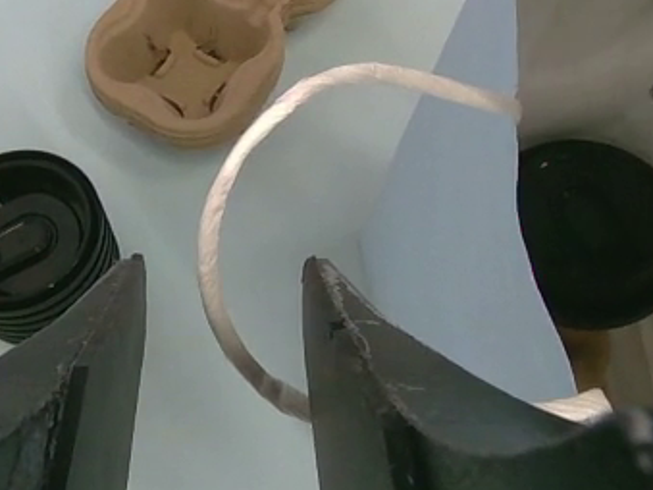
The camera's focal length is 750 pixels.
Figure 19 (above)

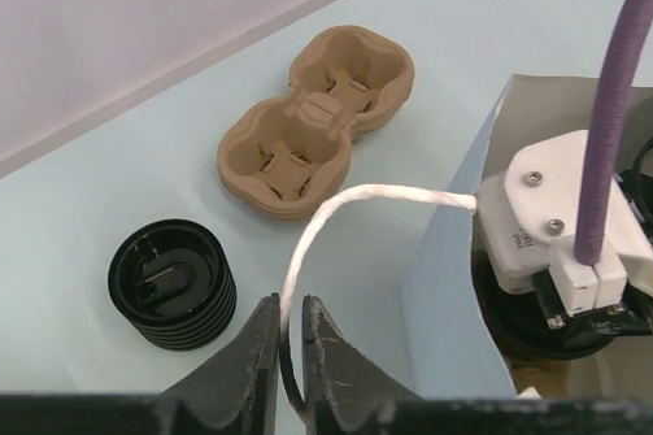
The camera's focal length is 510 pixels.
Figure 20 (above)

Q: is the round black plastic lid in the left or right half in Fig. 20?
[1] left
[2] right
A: [1]
